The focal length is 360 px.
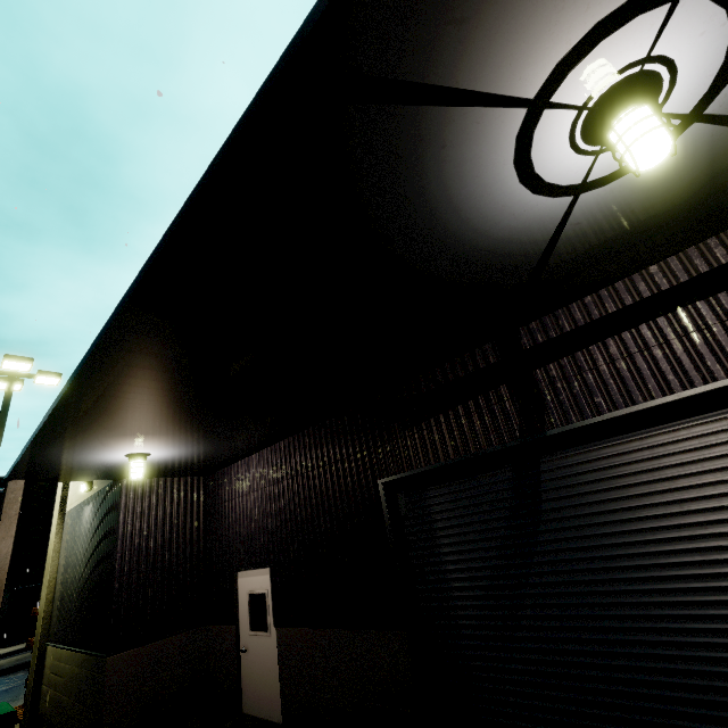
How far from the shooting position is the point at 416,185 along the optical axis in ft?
7.94

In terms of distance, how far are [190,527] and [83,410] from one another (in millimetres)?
5671

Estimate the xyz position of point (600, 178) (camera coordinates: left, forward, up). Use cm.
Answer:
(-172, 265, 135)

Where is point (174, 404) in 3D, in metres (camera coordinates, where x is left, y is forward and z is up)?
(2.61, 5.01, -0.56)

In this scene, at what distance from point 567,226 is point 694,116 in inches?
37.4

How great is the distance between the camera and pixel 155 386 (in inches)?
173

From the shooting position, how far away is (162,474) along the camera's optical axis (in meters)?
8.75

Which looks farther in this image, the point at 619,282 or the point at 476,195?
the point at 619,282

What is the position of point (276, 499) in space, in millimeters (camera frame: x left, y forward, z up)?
(1817, 7602, -2839)

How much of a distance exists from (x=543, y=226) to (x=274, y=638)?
823cm

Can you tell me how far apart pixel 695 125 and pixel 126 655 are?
11279mm

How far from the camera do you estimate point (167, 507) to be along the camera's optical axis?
8.88 m

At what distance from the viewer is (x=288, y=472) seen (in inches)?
296

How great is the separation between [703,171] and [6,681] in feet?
88.2

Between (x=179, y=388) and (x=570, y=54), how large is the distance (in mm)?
4730

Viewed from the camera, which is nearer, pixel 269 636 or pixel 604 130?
pixel 604 130

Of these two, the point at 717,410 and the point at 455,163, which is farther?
the point at 717,410

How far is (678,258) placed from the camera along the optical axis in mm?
3777

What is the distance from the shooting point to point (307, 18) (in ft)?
5.29

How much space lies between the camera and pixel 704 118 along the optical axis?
2346 mm

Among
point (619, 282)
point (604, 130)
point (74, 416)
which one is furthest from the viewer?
point (74, 416)

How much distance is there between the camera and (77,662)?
820cm

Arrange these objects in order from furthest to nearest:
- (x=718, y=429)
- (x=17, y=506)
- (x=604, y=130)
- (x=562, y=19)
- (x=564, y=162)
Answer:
(x=17, y=506) > (x=718, y=429) > (x=564, y=162) > (x=604, y=130) > (x=562, y=19)
